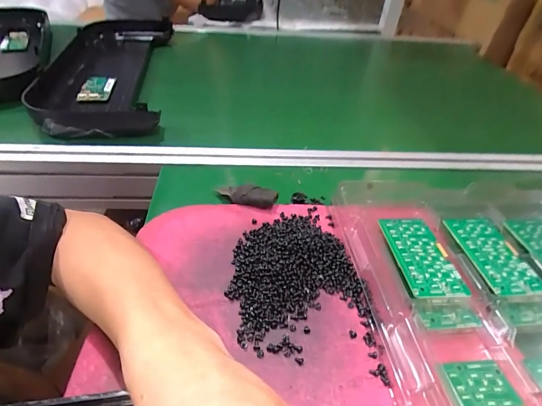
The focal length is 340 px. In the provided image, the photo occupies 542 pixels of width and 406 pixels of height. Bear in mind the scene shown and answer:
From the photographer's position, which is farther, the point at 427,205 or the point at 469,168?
the point at 469,168

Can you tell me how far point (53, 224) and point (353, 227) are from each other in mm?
265

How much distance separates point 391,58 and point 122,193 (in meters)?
0.917

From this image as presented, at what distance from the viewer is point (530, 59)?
965mm

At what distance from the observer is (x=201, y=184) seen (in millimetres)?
450

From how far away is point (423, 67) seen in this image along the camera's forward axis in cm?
108.5

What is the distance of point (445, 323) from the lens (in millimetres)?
270

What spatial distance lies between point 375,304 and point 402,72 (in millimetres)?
1004

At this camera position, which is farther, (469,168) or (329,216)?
(469,168)

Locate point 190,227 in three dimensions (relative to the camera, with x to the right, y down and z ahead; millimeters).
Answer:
(-82, 25, 339)

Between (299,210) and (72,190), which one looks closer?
(299,210)

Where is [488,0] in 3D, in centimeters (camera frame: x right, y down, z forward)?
(65.2, -60.6, 107.7)

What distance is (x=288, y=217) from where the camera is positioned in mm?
359

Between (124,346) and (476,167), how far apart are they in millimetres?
492

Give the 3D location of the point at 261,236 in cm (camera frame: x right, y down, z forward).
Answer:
(-1.0, 3.3, 32.9)

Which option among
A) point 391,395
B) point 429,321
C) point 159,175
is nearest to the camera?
point 391,395

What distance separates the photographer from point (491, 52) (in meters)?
1.111

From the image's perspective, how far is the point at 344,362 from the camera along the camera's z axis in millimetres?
248

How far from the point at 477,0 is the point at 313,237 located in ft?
3.866

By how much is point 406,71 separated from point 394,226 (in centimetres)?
92.1

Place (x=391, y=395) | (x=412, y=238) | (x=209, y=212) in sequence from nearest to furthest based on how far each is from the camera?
(x=391, y=395) → (x=412, y=238) → (x=209, y=212)

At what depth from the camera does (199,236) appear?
331mm

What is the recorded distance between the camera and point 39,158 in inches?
17.00
